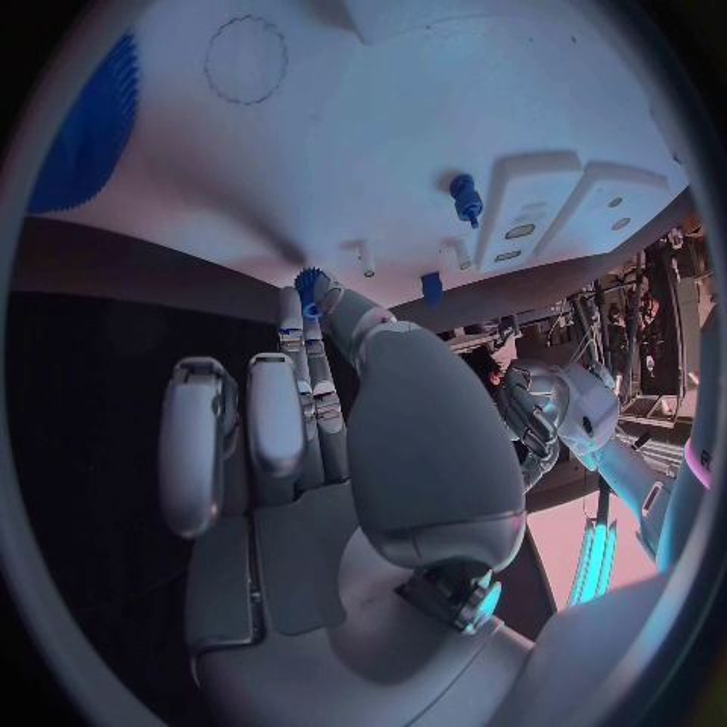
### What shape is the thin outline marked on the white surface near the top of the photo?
It is a circle with a wavy, toothed edge.

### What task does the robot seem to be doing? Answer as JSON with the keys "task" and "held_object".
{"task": "handling gear parts, perhaps to assemble them", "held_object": "small blue gear"}

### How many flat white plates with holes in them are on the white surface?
There are two flat white plates with holes.

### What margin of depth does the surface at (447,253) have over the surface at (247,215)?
by 0.072 m

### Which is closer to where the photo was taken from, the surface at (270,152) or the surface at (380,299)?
The surface at (270,152) sits closer.

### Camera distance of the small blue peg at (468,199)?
0.079 m, roughly.

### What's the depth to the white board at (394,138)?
Roughly 0.059 m from the viewpoint.

